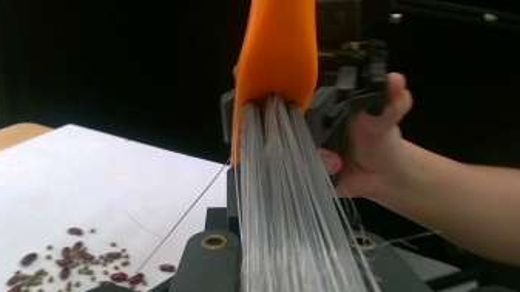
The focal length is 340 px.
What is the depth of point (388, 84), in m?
0.188
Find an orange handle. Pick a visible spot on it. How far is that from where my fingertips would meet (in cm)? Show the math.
Where the fingertips would meet: at (262, 191), depth ~ 11.2 cm
Orange handle: at (276, 64), depth ~ 10.9 cm
Forward = object depth - fingertip depth = 10.9 - 11.2 = -0.3 cm
Right of the fingertips ~ 0.4 cm
Down from the fingertips ~ -4.1 cm
Distance = sqrt(forward**2 + right**2 + down**2) = sqrt((-0.3)**2 + 0.4**2 + (-4.1)**2) = 4.1 cm
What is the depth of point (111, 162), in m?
0.538
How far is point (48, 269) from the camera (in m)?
0.321
